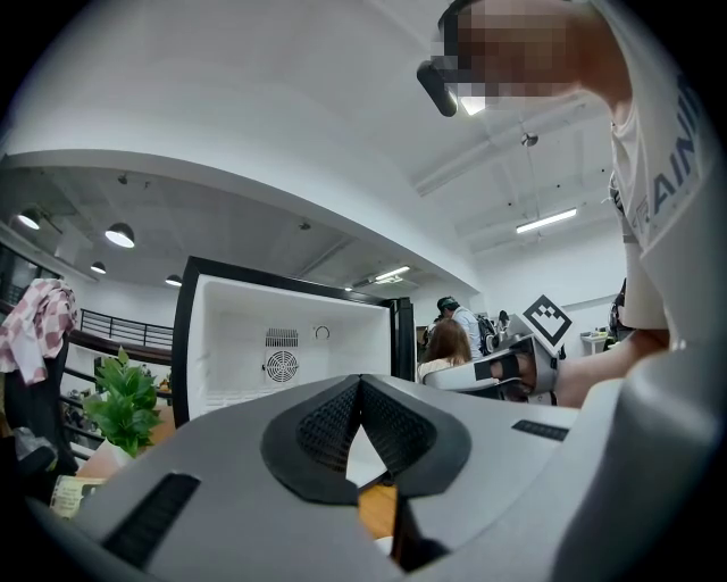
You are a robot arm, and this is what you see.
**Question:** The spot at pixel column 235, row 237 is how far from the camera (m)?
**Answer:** roughly 2.767 metres

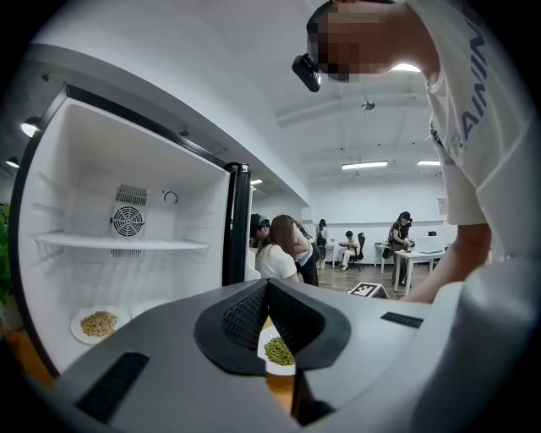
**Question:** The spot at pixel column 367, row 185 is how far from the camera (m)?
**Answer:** roughly 3.883 metres

